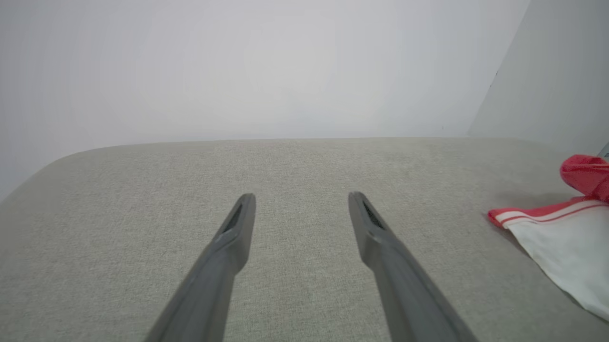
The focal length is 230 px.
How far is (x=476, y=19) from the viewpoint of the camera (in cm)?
56.7

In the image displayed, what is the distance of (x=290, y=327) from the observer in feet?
0.575

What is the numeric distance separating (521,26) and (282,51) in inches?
26.49

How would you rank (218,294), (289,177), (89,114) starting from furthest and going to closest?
(89,114) → (289,177) → (218,294)

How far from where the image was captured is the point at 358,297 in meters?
0.196

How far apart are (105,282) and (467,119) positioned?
906 millimetres

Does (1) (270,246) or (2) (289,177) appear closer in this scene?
(1) (270,246)

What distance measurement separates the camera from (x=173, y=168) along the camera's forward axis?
33.7 cm

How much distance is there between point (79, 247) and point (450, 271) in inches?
14.13

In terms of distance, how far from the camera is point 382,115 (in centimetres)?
65.4

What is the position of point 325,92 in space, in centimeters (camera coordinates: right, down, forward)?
(5.7, -18.0, 58.3)

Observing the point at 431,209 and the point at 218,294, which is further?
the point at 431,209

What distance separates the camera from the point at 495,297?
0.669 ft

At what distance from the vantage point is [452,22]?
55.8 cm

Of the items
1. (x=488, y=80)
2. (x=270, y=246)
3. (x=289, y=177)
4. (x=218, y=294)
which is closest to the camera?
(x=218, y=294)

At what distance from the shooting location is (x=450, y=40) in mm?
581

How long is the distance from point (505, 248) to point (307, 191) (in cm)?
22.8

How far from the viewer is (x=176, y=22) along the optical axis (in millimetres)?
438

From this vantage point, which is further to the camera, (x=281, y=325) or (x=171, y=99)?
(x=171, y=99)

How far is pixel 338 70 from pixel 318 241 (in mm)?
449

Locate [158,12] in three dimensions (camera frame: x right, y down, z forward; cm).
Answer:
(-26.7, -28.4, 42.3)

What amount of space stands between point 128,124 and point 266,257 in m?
0.495

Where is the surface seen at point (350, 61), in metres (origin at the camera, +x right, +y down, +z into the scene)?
(0.115, -0.247, 0.556)
